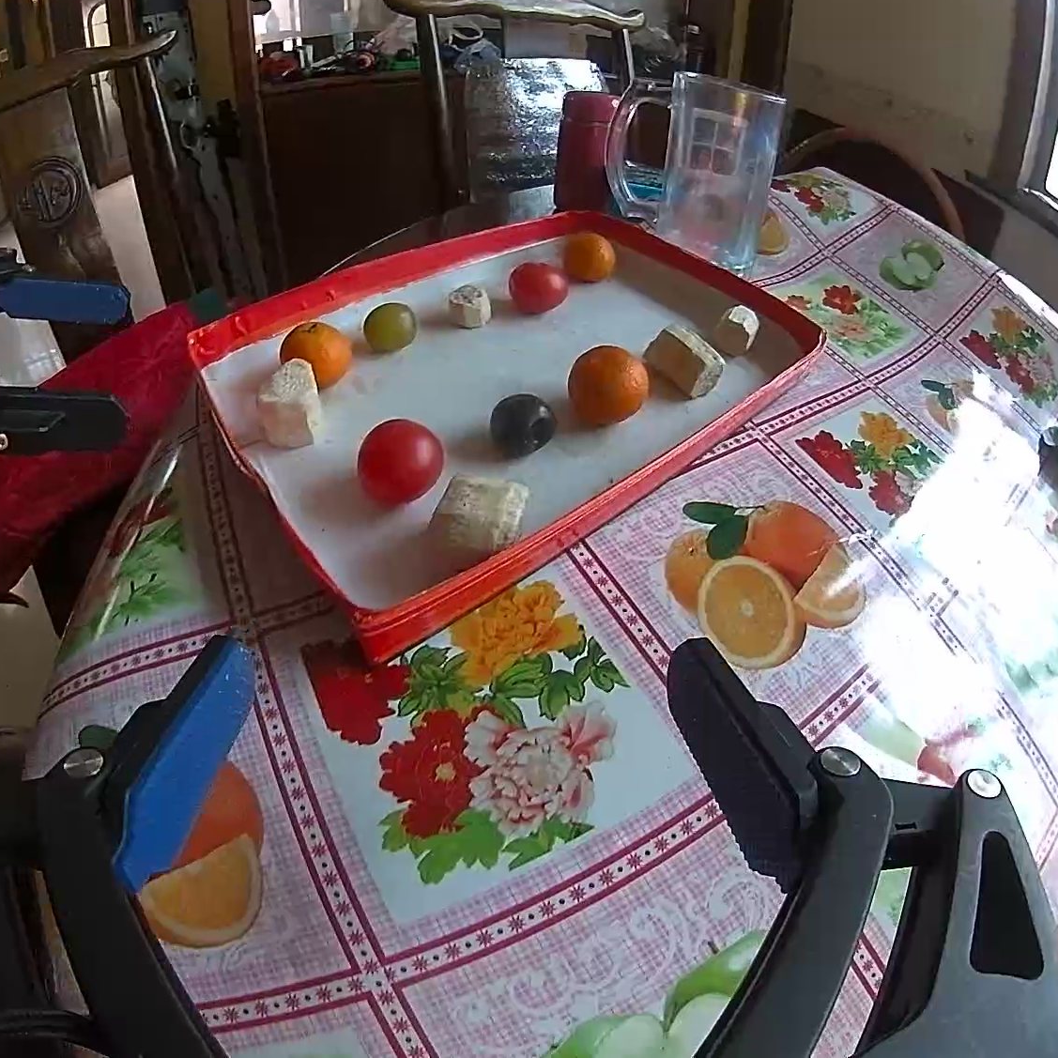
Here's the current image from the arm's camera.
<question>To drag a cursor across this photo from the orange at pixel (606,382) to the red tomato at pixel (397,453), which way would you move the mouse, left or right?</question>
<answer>Left</answer>
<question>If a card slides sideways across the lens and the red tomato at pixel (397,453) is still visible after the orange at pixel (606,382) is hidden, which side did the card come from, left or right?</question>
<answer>Right</answer>
